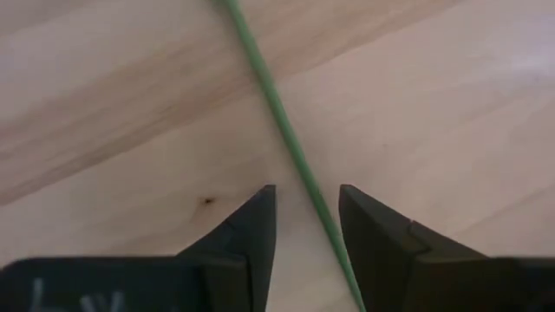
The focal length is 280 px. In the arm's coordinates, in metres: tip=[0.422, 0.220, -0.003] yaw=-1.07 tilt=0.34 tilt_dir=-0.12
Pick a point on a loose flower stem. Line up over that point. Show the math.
Loose flower stem: at (284, 127)
Spot straight below the gripper: (301, 200)
Error right in the picture ~ -0.007 m
Error up in the picture ~ 0.028 m
Picture right, in the arm's axes = (cos(yaw), sin(yaw)) = (cos(-1.07), sin(-1.07)) = (0.480, -0.877)
Picture up, in the arm's axes = (-sin(yaw), cos(yaw)) = (0.877, 0.480)
Move = error right * picture right + error up * picture up = -0.007 * (0.480, -0.877) + 0.028 * (0.877, 0.480) = (0.021, 0.020) m
New position = tip + move = (0.422, 0.220) + (0.021, 0.020) = (0.443, 0.240) m
Distance to move = sqrt(0.021**2 + 0.020**2) = 0.029 m
Lined up to begin with (within 0.02 m)? 0.029 >= 0.02, so no
